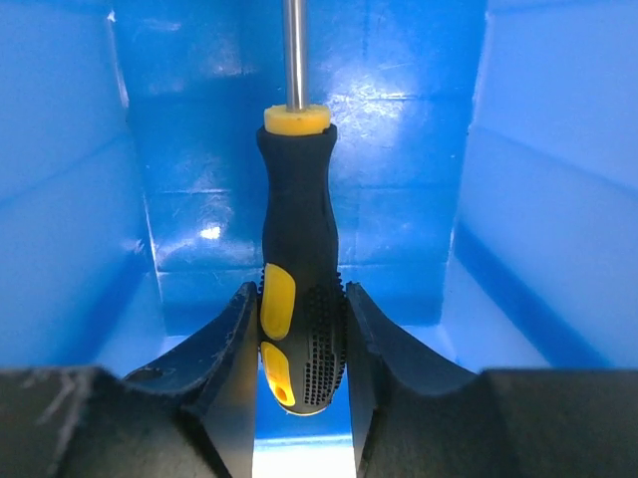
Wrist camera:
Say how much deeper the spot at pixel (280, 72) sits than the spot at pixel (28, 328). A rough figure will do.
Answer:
6 centimeters
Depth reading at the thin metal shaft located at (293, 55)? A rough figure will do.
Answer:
11 centimeters
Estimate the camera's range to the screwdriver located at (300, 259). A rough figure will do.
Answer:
12 centimeters
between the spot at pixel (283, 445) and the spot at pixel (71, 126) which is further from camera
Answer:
the spot at pixel (283, 445)
